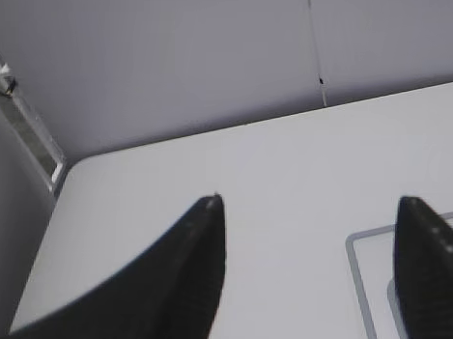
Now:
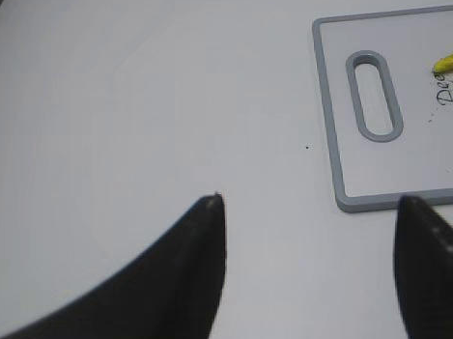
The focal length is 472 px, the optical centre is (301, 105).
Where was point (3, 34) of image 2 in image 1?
[44, 276]
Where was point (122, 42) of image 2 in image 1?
hidden
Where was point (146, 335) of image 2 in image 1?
on the gripper
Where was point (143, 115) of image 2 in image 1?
out of view
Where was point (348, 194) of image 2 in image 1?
out of view
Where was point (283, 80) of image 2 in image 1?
[323, 315]
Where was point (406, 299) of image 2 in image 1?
on the gripper
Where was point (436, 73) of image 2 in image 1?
out of view
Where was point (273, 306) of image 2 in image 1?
out of view
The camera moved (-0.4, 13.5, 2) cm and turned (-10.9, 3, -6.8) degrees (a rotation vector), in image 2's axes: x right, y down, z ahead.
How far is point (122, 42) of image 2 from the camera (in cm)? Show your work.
Match in image 1: hidden, so can't triangulate
Depth ≈ 51.8 cm
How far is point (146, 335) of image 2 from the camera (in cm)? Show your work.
Match in image 1: it moves with the camera, so can't triangulate
Depth ≈ 6.6 cm
